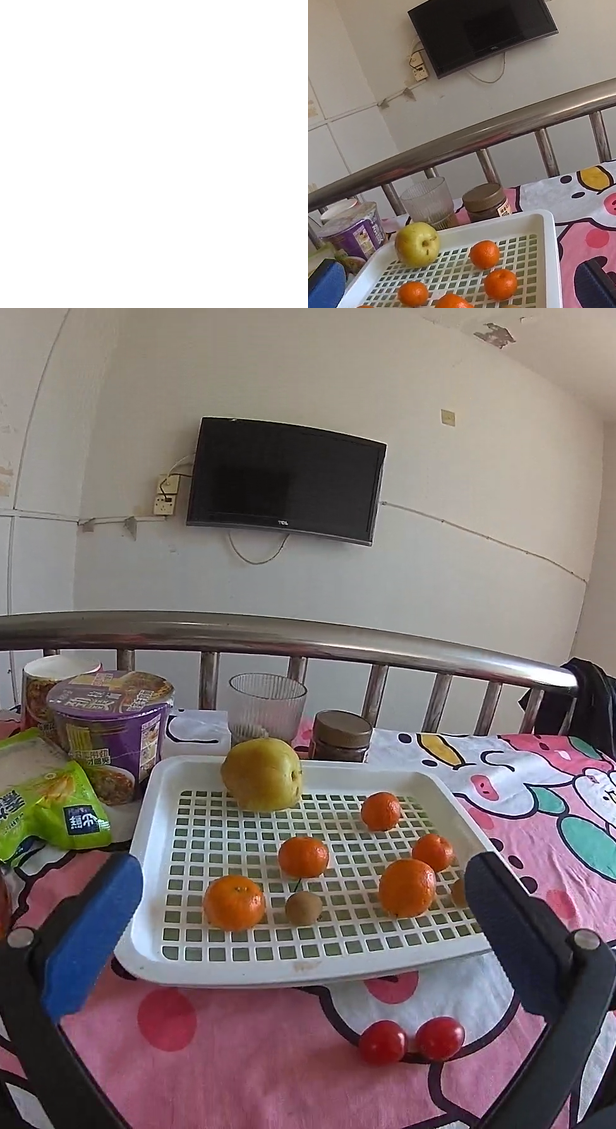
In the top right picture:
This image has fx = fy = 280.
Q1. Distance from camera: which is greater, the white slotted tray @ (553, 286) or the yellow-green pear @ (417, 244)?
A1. Of the white slotted tray @ (553, 286) and the yellow-green pear @ (417, 244), the one with the larger depth is the yellow-green pear.

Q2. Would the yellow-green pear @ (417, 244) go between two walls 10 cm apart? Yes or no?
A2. yes

